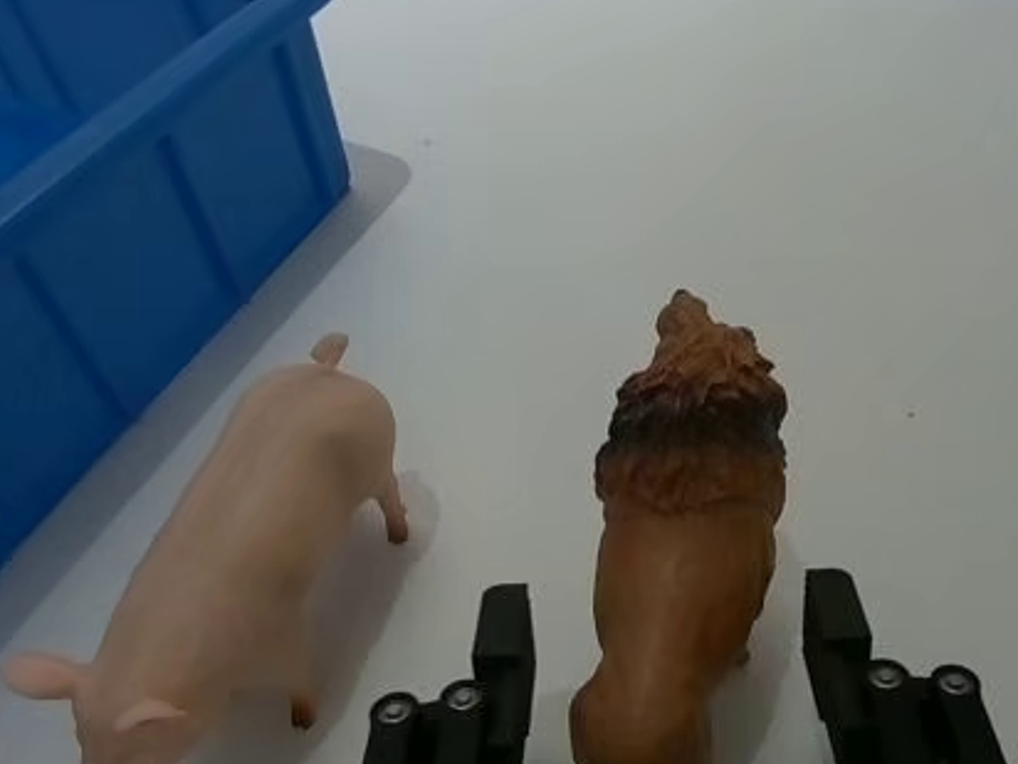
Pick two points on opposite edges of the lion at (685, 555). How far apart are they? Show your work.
Actual span ≈ 3.0 cm
Edges: (598, 547), (775, 565)
Span in pixels = √((775 - 598)² + (565 - 547)²) = 178 px
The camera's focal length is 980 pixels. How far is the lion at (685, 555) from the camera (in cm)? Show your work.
Distance = focal length × actual span / span in pixels = 980 × 3.0 / 178 = 16.5 cm
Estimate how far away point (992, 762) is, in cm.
13.3
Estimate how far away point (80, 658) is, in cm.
20.2
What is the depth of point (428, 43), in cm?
37.3
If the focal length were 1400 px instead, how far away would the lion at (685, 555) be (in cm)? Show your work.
Distance = focal length × actual span / span in pixels = 1400 × 3.0 / 178 = 23.6 cm
